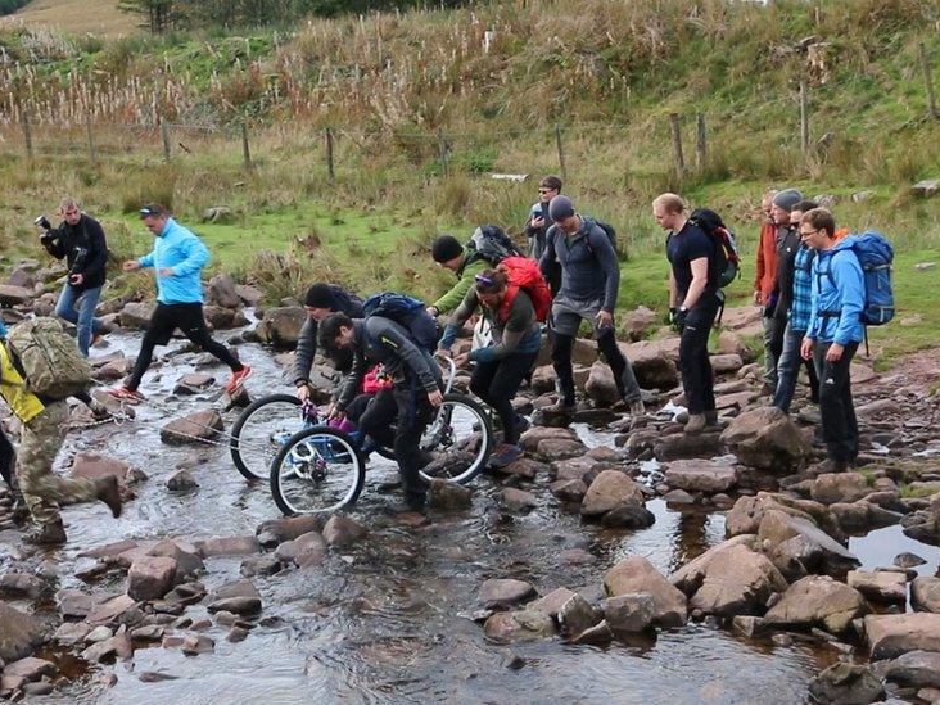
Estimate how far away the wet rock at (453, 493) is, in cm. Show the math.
Endpoints: (428, 495), (472, 495)
Actual size ≈ 33.7 cm
Size in the image = 472 − 428 = 44 px
Focal length ≈ 1310 px
Depth = focal length × actual size ÷ size in the image = 1310 × 33.7 ÷ 44 = 1003.3 cm
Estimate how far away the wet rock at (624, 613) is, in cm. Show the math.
Endpoints: (600, 609), (655, 609)
Actual size ≈ 31.8 cm
Size in the image = 655 − 600 = 55 px
Depth = focal length × actual size ÷ size in the image = 1310 × 31.8 ÷ 55 = 757.4 cm
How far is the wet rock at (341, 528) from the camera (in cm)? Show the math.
Endpoints: (321, 532), (367, 532)
Actual size ≈ 32.6 cm
Size in the image = 367 − 321 = 46 px
Depth = focal length × actual size ÷ size in the image = 1310 × 32.6 ÷ 46 = 928.4 cm
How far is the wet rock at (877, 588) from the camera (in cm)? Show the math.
Endpoints: (847, 582), (908, 586)
Actual size ≈ 36.3 cm
Size in the image = √((908 − 847)² + (586 − 582)²) = 61 px
Depth = focal length × actual size ÷ size in the image = 1310 × 36.3 ÷ 61 = 779.6 cm
